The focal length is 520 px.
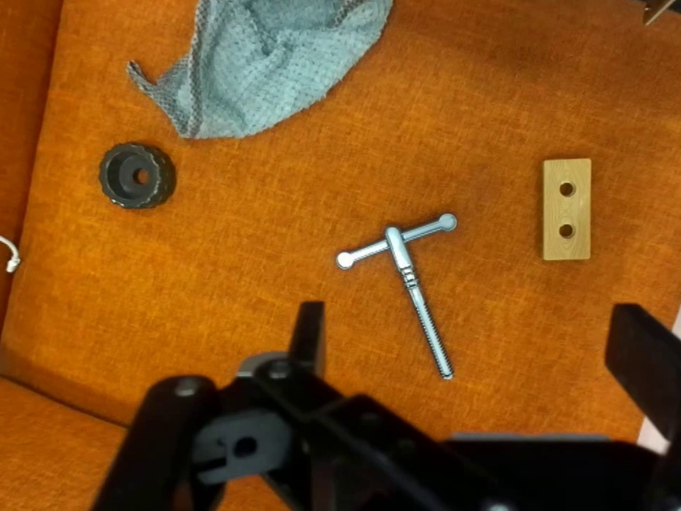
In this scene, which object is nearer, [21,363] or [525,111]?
[525,111]

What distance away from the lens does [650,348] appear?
0.429 ft

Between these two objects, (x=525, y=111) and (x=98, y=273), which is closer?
(x=525, y=111)

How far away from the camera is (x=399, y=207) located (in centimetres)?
48.0

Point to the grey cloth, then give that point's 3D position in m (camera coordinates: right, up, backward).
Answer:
(273,72), at (-0.058, 0.161, -0.461)

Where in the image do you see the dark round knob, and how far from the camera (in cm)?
(125, 173), 51.4 cm

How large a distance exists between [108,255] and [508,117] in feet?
1.34

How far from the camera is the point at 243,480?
0.50 m

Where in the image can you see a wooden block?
(567, 210)

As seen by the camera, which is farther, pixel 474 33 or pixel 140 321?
pixel 140 321

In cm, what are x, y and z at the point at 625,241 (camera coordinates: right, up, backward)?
(25.3, 1.2, -44.8)

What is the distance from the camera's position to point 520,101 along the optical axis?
1.489 feet

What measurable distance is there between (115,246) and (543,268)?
0.41m

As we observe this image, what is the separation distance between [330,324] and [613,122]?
316 mm

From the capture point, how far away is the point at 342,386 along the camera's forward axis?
50.8 centimetres

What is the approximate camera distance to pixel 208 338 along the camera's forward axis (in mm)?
523

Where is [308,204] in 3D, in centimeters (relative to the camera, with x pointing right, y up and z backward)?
(-3.0, 4.8, -49.4)

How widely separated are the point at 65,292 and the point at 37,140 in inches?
6.39

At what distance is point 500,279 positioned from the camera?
0.47m

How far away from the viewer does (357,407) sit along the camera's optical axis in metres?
0.10
